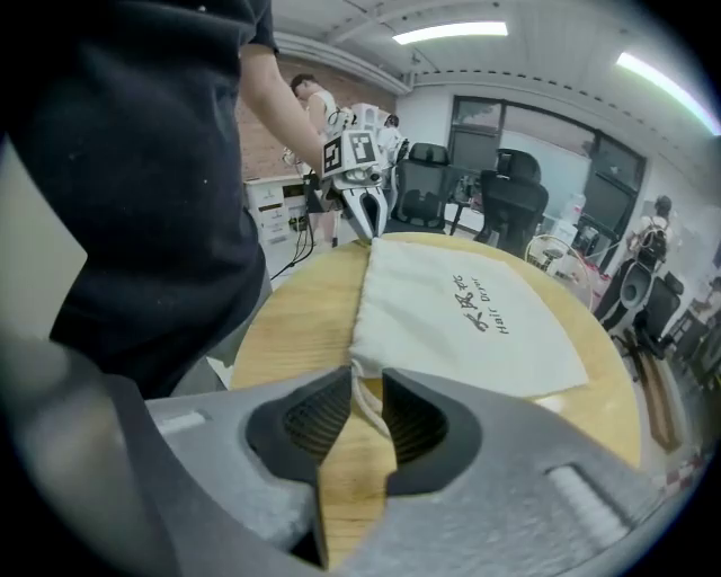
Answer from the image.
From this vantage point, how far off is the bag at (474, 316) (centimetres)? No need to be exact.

around 18 cm

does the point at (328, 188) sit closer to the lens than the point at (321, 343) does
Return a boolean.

false

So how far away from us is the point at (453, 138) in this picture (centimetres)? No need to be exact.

around 253 cm

